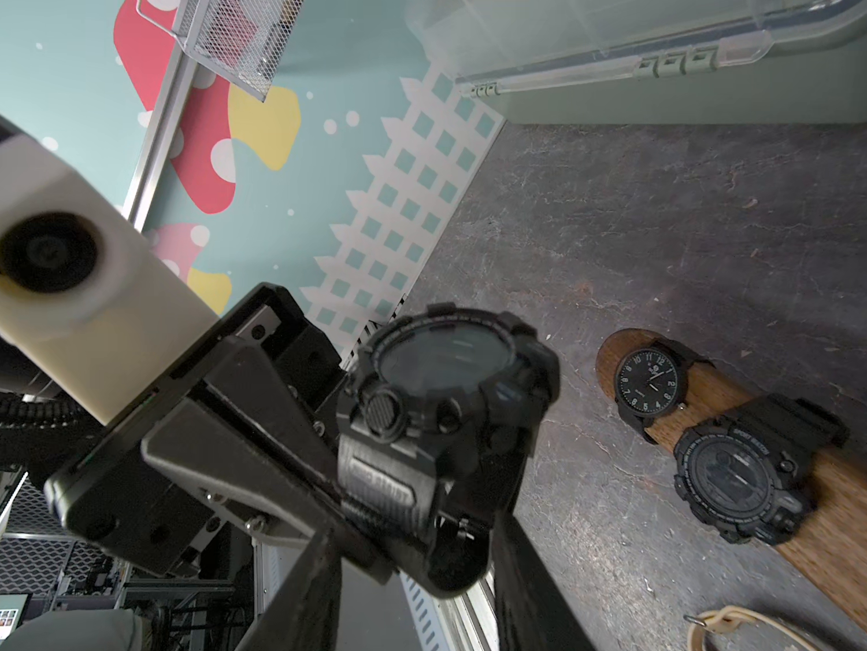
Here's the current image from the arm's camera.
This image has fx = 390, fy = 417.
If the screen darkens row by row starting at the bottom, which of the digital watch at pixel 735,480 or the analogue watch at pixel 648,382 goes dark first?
the digital watch
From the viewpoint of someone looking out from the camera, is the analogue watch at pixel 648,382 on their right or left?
right
